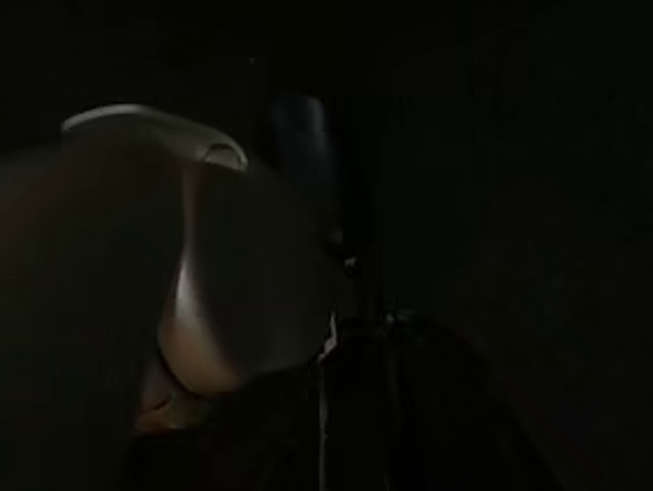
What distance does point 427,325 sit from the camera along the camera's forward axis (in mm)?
96

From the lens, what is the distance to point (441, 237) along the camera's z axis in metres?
0.61

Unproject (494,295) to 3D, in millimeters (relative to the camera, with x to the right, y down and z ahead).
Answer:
(108, 31, 608)

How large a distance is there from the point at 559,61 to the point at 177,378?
39.5cm

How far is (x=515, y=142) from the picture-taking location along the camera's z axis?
60.0 cm

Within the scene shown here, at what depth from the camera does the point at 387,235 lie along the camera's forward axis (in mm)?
619

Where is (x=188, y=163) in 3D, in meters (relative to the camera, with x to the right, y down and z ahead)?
(-0.038, -0.023, 0.255)

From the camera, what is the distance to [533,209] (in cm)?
60.0

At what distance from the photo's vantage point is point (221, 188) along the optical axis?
27.9 cm

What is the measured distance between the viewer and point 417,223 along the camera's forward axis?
2.018 ft

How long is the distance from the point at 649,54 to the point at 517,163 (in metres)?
0.10

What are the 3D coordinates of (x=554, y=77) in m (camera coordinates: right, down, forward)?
(0.144, -0.107, 0.593)

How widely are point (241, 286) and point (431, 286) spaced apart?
1.127 feet

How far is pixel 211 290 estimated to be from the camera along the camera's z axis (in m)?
0.28

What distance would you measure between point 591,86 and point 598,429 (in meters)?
0.21

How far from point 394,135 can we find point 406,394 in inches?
21.15

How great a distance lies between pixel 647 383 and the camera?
1.921 ft

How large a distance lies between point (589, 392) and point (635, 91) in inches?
7.47
